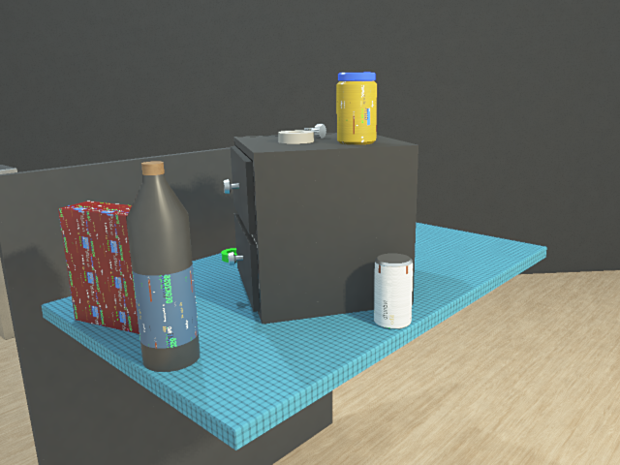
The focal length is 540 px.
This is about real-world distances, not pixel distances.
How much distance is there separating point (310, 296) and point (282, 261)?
8.9 cm

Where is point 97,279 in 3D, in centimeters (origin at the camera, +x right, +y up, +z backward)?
(-37.3, -8.3, -95.7)

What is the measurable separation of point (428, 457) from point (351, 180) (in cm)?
138.2

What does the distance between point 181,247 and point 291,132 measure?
14.92 inches

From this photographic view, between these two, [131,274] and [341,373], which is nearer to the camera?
[341,373]

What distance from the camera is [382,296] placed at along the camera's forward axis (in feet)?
3.039

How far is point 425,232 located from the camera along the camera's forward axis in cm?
154.2

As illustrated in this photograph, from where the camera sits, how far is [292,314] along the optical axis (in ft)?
3.223

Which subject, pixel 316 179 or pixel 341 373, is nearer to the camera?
pixel 341 373

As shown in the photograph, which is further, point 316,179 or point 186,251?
point 316,179

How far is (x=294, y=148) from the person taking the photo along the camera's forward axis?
3.088 ft

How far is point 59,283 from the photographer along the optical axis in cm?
126.3

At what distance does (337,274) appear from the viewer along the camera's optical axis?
0.984m

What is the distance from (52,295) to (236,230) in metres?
0.470

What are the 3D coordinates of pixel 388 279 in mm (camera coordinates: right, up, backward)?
(135, -80, -911)

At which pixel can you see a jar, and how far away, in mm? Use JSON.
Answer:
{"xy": [356, 108], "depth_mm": 958}

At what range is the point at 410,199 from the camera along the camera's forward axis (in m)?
0.981

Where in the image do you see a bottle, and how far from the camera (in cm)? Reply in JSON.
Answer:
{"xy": [163, 274], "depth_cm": 78.0}

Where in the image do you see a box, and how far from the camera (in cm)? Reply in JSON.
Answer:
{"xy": [100, 264], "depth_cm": 94.5}

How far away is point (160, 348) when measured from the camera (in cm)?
80.9
